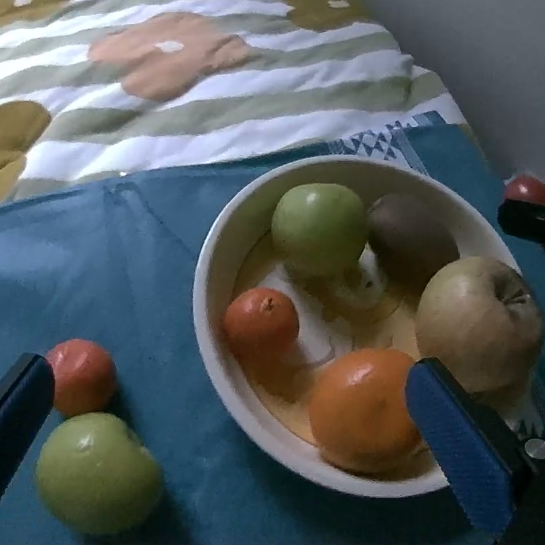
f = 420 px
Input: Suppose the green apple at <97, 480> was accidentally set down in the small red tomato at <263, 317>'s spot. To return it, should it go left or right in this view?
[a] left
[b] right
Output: a
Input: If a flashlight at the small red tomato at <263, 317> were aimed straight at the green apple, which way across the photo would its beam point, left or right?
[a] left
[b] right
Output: a
